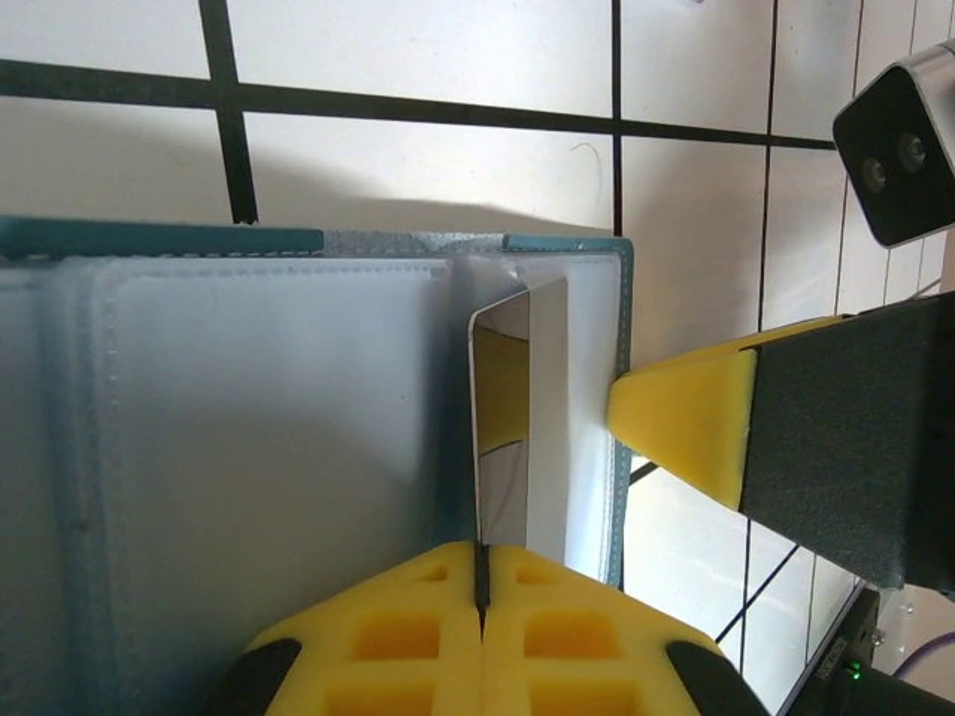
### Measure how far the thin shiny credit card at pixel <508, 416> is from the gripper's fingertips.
3.0cm.

